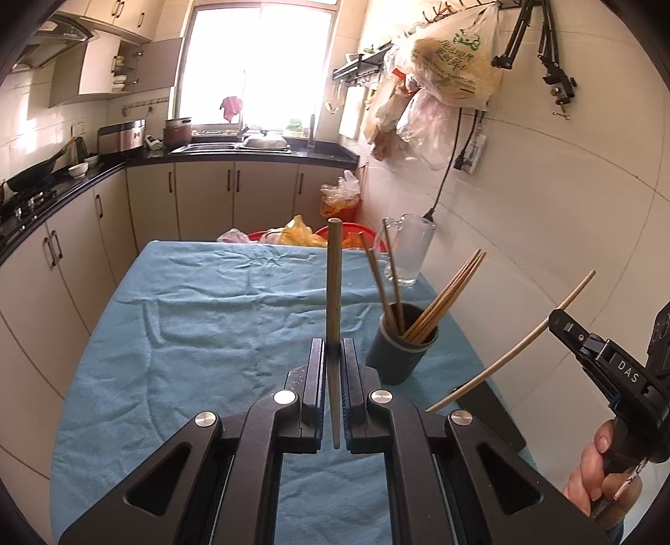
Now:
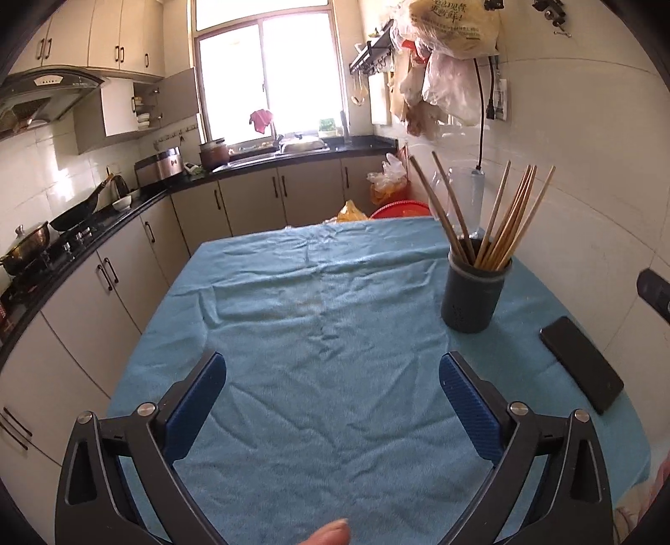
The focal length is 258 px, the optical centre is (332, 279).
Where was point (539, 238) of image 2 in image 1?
[474, 292]
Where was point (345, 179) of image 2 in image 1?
[299, 185]
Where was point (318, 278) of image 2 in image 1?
[256, 308]
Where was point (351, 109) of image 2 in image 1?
[322, 114]
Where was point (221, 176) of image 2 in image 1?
[179, 159]
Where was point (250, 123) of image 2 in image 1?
[220, 108]
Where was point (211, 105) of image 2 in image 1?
[186, 80]
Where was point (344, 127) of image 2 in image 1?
[311, 130]
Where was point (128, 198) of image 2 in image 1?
[85, 165]
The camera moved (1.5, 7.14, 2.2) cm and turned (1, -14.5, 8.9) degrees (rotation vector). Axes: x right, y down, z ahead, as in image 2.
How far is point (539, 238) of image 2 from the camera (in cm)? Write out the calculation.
Match in image 1: (474, 292)
Lens distortion: too large to triangulate
Depth ≈ 46.0 cm
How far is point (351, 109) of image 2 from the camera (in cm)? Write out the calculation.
Match in image 1: (322, 114)
Lens distortion: too large to triangulate
Depth ≈ 160.5 cm
